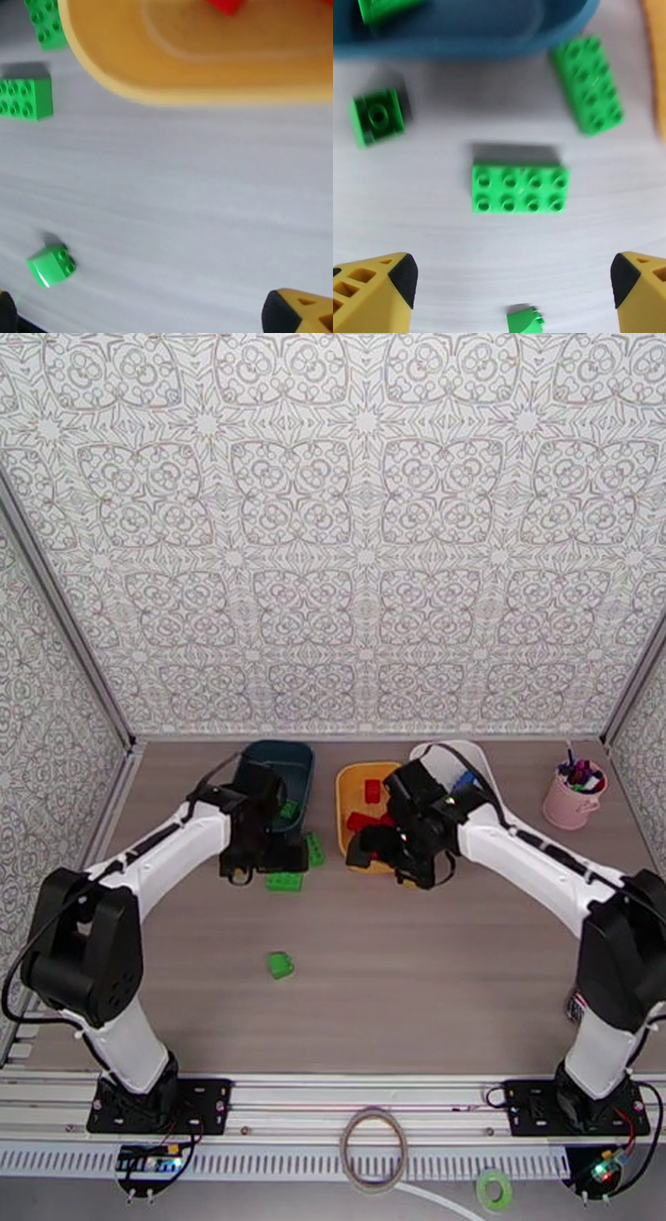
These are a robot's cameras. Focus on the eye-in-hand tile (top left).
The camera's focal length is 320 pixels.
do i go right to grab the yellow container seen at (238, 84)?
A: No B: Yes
B: Yes
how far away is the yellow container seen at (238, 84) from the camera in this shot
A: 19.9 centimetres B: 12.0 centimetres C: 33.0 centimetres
B: 12.0 centimetres
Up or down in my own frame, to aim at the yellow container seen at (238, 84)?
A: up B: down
A: up
